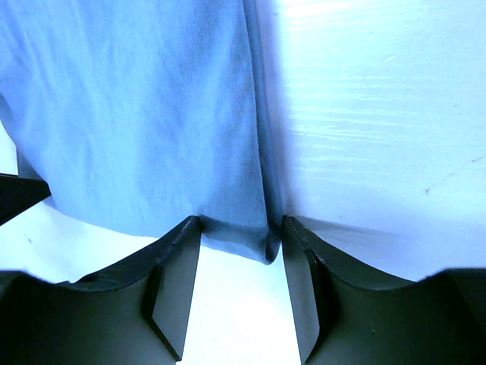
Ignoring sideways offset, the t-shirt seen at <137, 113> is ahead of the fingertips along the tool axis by 6 centimeters.
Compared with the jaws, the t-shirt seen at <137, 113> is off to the left.
